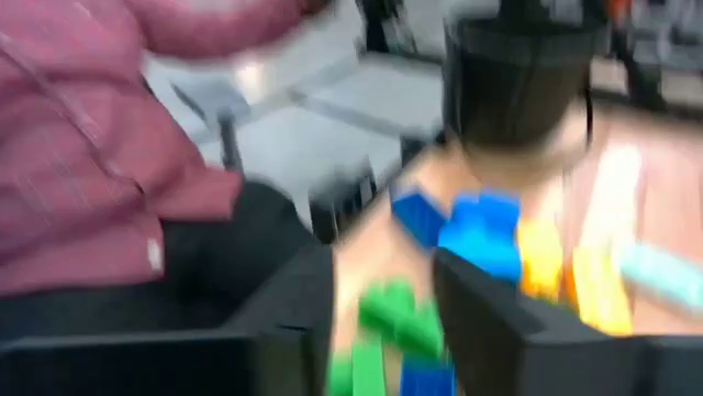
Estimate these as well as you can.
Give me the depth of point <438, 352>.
roughly 21.8 cm
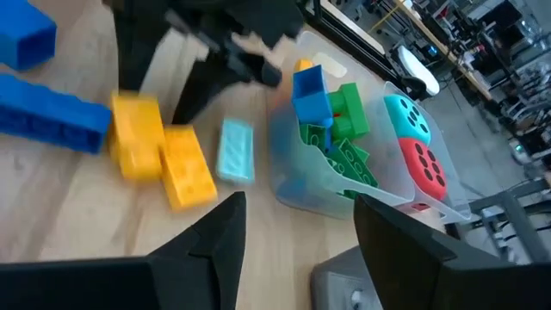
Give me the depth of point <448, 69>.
roughly 251.0 cm
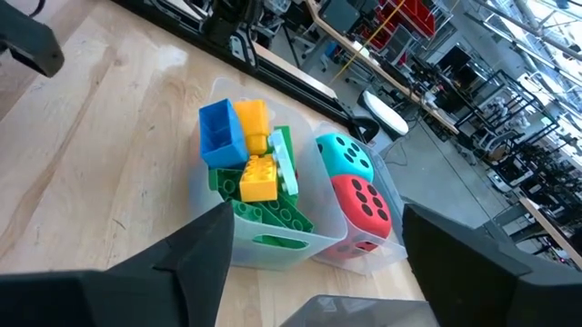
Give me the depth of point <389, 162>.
roughly 329.7 cm
